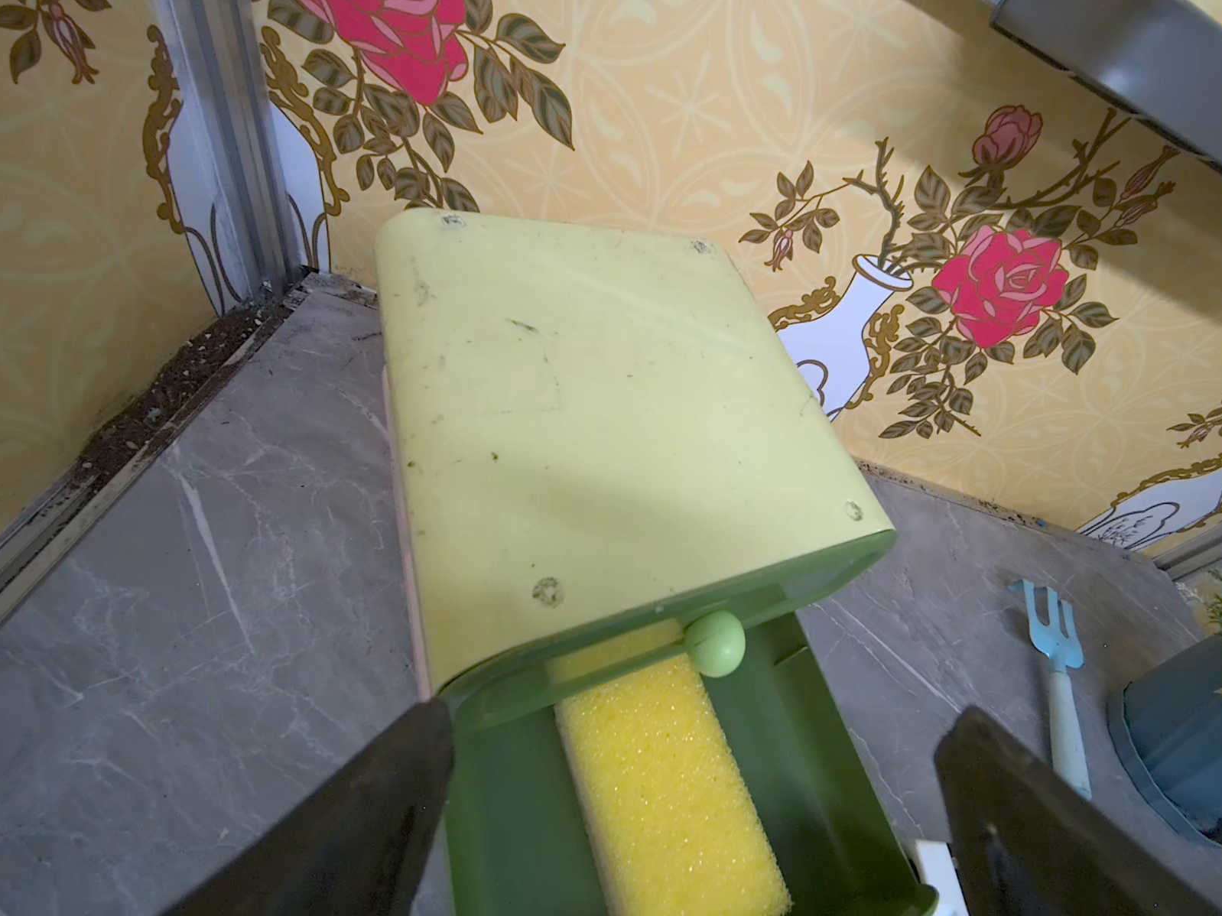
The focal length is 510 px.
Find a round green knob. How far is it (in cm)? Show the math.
Location: (715, 634)
Edges: (690, 657), (743, 631)
Size in pixels = √((743 − 690)² + (657 − 631)²) = 59 px
Actual size ≈ 2.4 cm
Distance from the camera = focal length × actual size / size in pixels = 510 × 2.4 / 59 = 20.7 cm
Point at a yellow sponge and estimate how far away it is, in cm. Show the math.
Location: (684, 856)
Edges: (591, 837), (741, 780)
Size in pixels = √((741 − 591)² + (837 − 780)²) = 160 px
Actual size ≈ 7.4 cm
Distance from the camera = focal length × actual size / size in pixels = 510 × 7.4 / 160 = 23.6 cm
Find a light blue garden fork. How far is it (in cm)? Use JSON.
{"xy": [1057, 640], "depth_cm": 51.9}
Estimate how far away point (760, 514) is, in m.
0.202
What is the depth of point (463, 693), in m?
0.151
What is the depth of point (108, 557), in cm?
30.2
